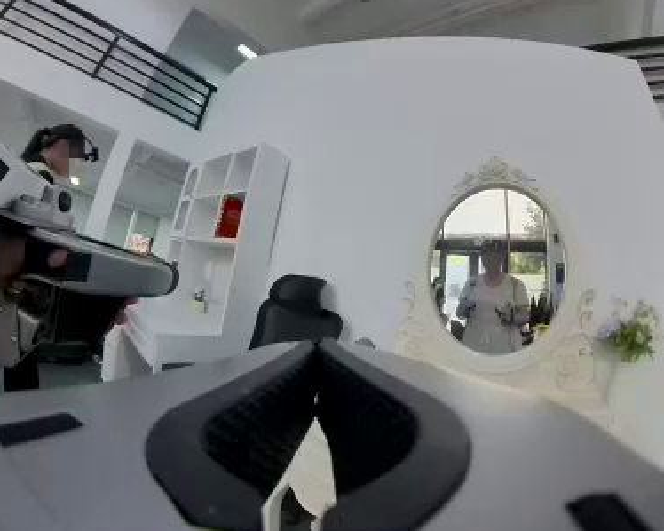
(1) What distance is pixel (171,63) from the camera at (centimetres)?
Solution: 273.0 centimetres
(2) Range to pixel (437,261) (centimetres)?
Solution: 96.9 centimetres
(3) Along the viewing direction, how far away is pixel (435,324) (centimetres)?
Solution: 91.5 centimetres
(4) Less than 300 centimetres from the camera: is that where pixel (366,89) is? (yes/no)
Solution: yes
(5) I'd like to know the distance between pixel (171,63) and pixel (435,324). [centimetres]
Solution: 439.9 centimetres
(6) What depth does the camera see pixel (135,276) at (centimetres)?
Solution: 15.0 centimetres
